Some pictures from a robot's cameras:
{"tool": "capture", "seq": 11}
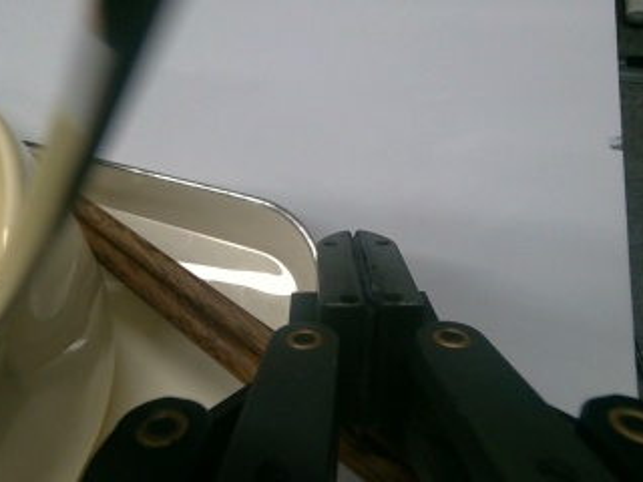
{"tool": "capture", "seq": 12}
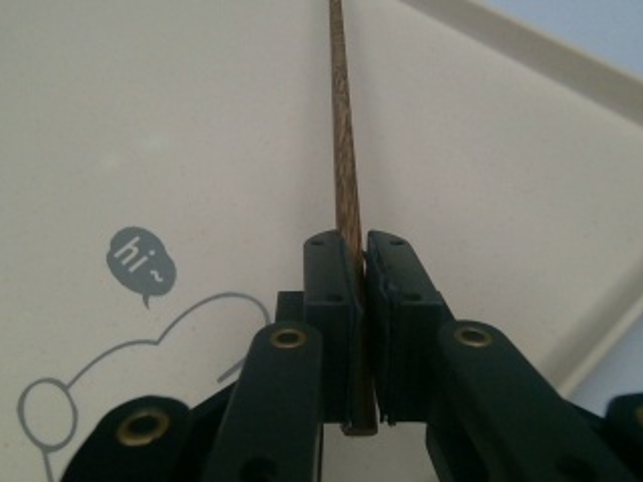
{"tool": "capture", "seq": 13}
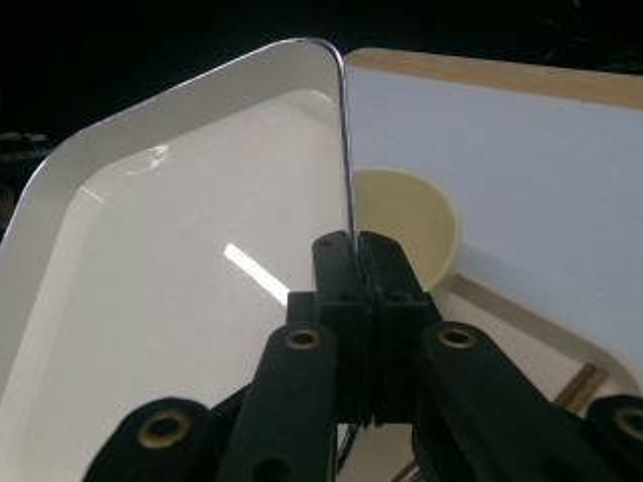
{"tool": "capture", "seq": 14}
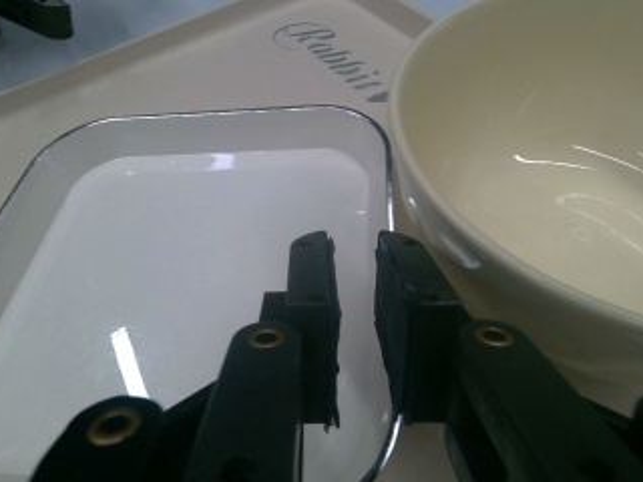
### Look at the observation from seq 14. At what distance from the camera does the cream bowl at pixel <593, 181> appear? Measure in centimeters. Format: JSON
{"estimate_cm": 16.7}

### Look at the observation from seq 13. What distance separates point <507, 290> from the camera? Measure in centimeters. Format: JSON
{"estimate_cm": 25.2}

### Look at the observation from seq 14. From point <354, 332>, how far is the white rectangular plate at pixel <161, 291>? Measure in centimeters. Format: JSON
{"estimate_cm": 7.5}

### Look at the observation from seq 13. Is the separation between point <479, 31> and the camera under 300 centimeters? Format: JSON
{"estimate": true}

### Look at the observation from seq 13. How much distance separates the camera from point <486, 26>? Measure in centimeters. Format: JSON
{"estimate_cm": 141.2}

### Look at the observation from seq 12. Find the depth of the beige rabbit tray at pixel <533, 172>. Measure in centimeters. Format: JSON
{"estimate_cm": 15.8}

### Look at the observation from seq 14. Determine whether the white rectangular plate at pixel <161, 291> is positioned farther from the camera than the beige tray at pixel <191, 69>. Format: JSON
{"estimate": false}

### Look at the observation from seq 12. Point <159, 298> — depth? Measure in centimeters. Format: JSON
{"estimate_cm": 13.8}

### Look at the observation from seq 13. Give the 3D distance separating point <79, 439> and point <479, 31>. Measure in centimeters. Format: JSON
{"estimate_cm": 158.1}

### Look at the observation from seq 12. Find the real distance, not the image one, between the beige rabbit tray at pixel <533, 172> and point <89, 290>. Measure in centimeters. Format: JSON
{"estimate_cm": 15.8}

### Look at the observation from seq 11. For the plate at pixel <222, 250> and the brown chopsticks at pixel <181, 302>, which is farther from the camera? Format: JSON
{"estimate": "plate"}

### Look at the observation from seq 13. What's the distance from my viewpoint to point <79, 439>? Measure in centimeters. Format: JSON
{"estimate_cm": 16.7}

